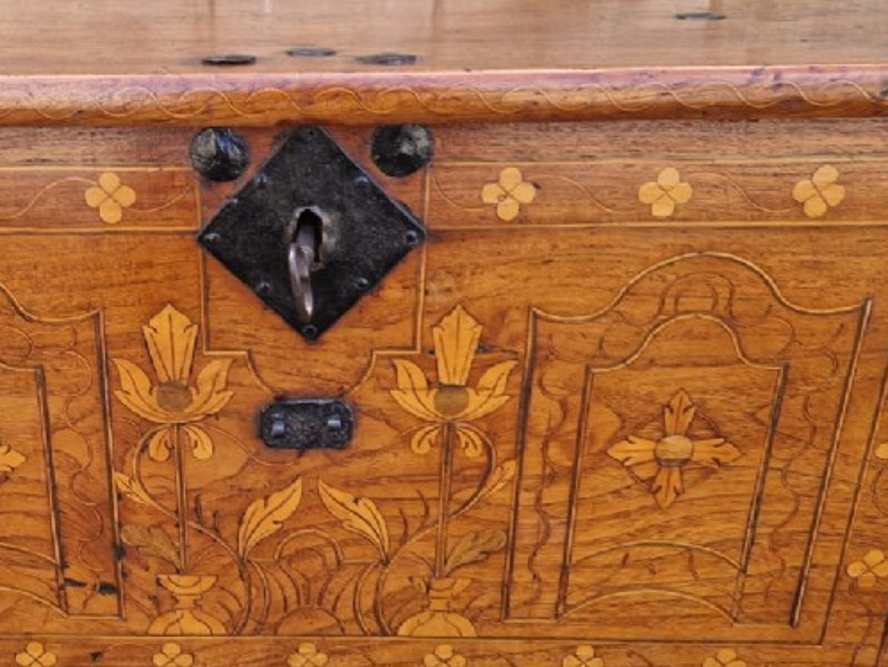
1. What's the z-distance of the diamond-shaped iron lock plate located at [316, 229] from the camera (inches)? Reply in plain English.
The diamond-shaped iron lock plate located at [316, 229] is at a depth of 39.3 in.
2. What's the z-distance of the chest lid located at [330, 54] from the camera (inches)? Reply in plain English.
The chest lid located at [330, 54] is at a depth of 41.3 in.
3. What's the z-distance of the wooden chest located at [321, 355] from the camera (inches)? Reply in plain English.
The wooden chest located at [321, 355] is at a depth of 41.6 in.
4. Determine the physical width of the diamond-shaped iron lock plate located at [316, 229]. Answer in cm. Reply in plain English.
The true width of the diamond-shaped iron lock plate located at [316, 229] is 14.7 cm.
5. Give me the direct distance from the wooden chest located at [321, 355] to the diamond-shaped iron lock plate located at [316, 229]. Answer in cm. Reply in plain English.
The vector from the wooden chest located at [321, 355] to the diamond-shaped iron lock plate located at [316, 229] has a length of 9.7 cm.
